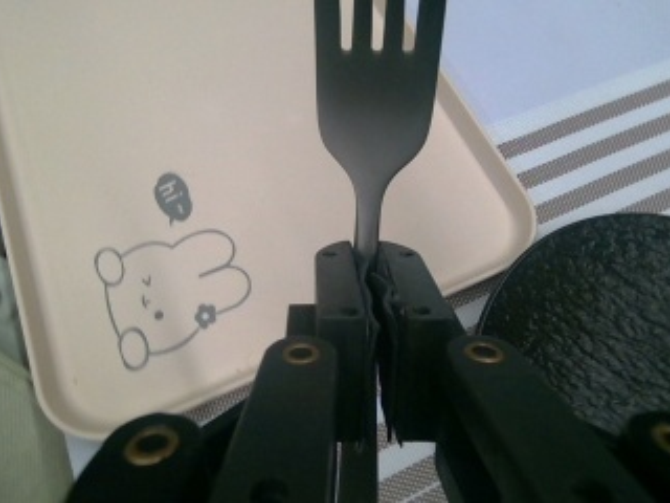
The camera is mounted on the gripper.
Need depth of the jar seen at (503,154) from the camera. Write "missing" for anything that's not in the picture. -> missing
please estimate depth for the beige tray seen at (195,126)
Write "missing" for anything that's not in the picture. -> 0.274 meters from the camera.
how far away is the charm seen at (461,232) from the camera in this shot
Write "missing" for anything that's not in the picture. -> missing
Tell me: the black fork seen at (377,95) or pixel (472,156), which is nearer the camera? Write "missing" for anything that's not in the picture. -> That's the black fork seen at (377,95).
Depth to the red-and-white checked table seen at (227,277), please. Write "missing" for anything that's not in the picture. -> missing
